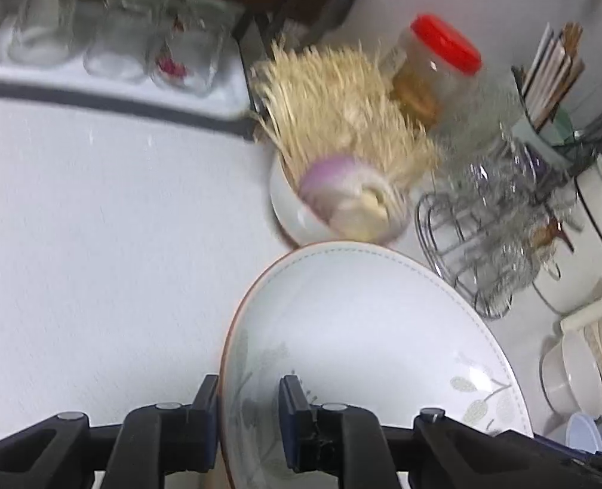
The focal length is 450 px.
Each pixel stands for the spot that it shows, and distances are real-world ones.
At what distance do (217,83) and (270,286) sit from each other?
30.7cm

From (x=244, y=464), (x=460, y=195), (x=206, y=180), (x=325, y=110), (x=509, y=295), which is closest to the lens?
(x=244, y=464)

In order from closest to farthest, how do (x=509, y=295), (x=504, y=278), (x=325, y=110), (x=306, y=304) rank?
(x=306, y=304) → (x=325, y=110) → (x=504, y=278) → (x=509, y=295)

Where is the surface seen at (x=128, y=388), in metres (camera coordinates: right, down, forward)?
(-0.102, 0.086, 0.244)

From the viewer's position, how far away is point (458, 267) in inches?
18.63

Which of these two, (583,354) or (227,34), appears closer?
(227,34)

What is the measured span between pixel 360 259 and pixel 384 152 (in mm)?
172

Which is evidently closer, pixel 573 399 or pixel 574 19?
pixel 573 399

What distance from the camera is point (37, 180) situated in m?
0.28

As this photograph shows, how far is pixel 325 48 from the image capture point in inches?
13.51

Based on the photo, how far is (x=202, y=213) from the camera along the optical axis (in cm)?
34.8

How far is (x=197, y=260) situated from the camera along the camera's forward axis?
1.056ft

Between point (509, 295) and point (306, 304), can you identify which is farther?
point (509, 295)

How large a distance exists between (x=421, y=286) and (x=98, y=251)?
208 mm

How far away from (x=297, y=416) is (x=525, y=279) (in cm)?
39.3

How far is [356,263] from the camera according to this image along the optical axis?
21.3 cm

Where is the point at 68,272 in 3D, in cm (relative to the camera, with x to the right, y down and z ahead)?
(-15.0, 1.6, 26.3)

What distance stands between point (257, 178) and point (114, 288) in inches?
6.95

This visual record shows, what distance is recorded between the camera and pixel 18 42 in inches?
12.97

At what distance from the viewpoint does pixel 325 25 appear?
1.081 ft

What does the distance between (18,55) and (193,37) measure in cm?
16.5

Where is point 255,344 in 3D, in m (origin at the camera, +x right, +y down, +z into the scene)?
(-0.017, 0.039, 0.173)

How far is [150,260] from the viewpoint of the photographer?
30.1 centimetres
